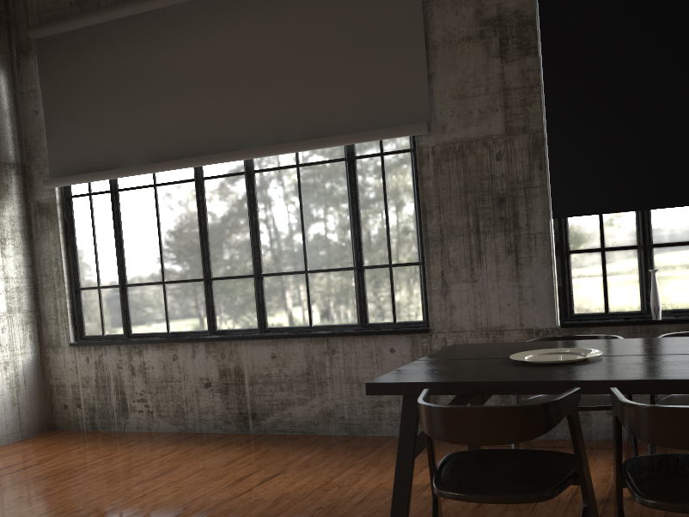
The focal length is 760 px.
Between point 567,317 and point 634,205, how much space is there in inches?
42.2

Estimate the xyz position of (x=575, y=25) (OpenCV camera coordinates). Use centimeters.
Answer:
(189, -191, 628)

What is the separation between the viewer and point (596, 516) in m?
3.52

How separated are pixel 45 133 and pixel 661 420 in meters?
7.66

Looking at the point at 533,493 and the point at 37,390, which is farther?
the point at 37,390

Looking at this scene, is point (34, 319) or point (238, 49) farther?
point (34, 319)

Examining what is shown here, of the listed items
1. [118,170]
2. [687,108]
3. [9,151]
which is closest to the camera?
[687,108]

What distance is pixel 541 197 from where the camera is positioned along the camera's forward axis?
640 centimetres

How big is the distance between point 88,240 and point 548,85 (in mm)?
5243

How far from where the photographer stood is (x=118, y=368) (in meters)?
8.39

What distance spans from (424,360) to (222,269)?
364 centimetres

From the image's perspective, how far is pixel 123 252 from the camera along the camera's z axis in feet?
27.7

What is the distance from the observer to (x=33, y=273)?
28.9ft

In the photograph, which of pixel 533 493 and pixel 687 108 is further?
pixel 687 108

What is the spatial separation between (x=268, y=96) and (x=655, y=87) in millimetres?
3508

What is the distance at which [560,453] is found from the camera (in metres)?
3.74

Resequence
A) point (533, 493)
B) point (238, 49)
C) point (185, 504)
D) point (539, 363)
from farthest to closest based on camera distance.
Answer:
1. point (238, 49)
2. point (185, 504)
3. point (539, 363)
4. point (533, 493)

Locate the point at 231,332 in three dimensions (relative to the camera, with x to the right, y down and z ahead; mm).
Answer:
(-1159, 766, 7858)

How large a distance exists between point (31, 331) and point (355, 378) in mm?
3936

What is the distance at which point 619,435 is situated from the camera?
3.30 metres

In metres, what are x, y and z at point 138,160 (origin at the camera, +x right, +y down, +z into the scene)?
(-2.14, -1.02, 8.12)

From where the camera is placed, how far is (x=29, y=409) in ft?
28.1

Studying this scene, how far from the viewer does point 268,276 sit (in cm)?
767
